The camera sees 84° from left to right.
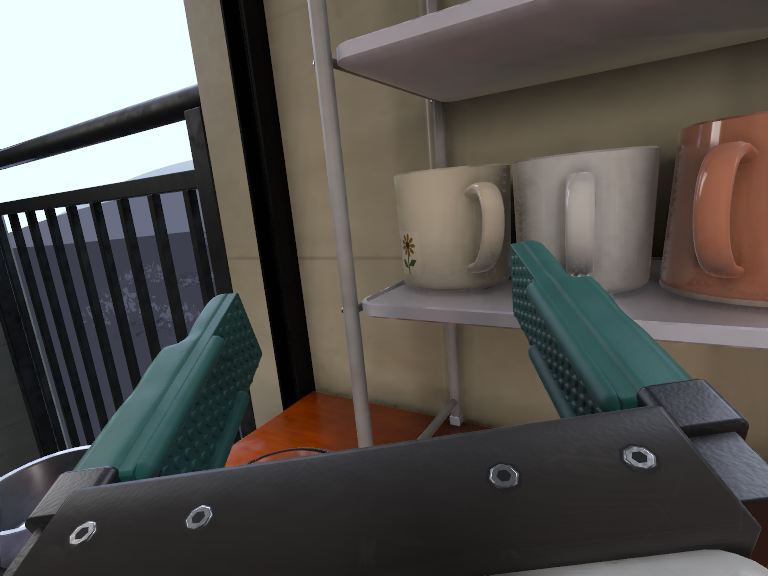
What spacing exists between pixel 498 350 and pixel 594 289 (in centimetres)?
37.9

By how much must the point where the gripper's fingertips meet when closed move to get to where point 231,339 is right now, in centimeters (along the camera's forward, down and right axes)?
(-1.5, 1.2, -4.7)

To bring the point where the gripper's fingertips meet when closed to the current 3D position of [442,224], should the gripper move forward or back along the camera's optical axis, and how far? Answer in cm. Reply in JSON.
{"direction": "forward", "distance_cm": 14.9}

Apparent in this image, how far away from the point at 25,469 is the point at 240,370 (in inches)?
36.16

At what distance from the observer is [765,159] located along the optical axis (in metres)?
0.209

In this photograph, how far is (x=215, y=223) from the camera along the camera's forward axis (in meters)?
0.782

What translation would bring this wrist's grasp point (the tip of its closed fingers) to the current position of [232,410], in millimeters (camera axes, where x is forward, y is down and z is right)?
(-24, 32, -44)

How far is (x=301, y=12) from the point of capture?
1.645ft

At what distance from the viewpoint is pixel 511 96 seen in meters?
0.407

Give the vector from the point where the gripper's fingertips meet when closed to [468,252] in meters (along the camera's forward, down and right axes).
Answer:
(0.151, -0.031, 0.063)

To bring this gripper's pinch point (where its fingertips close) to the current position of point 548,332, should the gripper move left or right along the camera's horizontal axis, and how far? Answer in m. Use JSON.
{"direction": "right", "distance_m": 0.047}

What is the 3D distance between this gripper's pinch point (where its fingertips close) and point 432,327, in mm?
364

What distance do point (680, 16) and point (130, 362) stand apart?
123.1cm

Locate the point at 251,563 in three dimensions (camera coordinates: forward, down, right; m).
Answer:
(0.053, 0.035, -0.017)

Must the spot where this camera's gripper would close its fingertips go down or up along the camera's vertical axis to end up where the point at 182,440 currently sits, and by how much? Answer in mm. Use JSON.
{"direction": "down", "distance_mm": 32}

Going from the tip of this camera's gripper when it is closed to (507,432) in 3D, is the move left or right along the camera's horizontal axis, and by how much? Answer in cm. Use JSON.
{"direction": "right", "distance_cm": 2.1}

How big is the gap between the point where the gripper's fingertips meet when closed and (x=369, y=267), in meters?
0.384

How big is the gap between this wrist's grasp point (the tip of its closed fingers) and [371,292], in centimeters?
39.0

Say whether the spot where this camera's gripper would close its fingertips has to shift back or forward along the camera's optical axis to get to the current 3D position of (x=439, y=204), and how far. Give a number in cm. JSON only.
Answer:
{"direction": "forward", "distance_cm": 14.6}

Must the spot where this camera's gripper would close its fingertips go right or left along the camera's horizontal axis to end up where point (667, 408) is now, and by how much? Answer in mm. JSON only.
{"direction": "right", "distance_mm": 50}
